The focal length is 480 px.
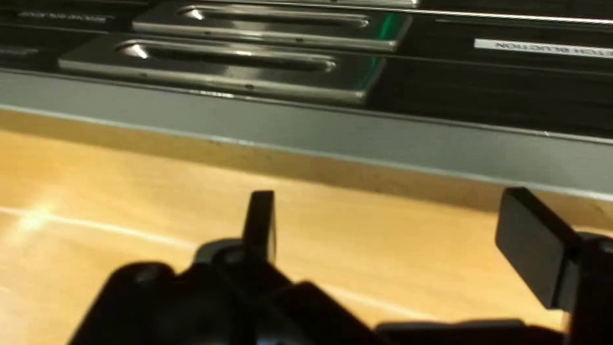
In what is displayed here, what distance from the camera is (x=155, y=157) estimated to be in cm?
23.5

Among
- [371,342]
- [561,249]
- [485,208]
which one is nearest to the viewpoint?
[371,342]

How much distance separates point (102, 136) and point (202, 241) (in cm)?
7.3

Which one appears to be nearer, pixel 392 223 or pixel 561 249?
pixel 561 249

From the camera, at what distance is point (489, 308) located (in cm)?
20.5

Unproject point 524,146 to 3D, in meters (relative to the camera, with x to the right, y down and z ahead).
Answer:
(0.087, -0.010, 0.189)

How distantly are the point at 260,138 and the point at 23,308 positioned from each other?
12.19 inches

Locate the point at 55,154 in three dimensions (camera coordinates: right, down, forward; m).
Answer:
(-0.136, -0.009, 0.266)

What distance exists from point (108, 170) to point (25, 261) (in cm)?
15.1

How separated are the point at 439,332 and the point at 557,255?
0.165ft

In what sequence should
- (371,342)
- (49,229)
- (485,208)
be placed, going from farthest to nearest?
1. (49,229)
2. (485,208)
3. (371,342)

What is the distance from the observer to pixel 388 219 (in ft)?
0.659

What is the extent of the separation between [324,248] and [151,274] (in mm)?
126

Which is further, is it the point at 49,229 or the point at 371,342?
the point at 49,229

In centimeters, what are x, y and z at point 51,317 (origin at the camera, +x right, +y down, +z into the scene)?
(-20.4, 11.6, 38.6)

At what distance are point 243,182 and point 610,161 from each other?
0.151 meters

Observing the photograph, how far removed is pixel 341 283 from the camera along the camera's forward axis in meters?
0.233

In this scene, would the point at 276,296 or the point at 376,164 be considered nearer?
the point at 276,296

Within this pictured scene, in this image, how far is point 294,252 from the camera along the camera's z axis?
0.234 metres

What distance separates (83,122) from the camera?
251 mm

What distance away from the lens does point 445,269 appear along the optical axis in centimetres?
20.2

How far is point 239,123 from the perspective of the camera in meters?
0.228

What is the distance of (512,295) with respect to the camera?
19.6cm
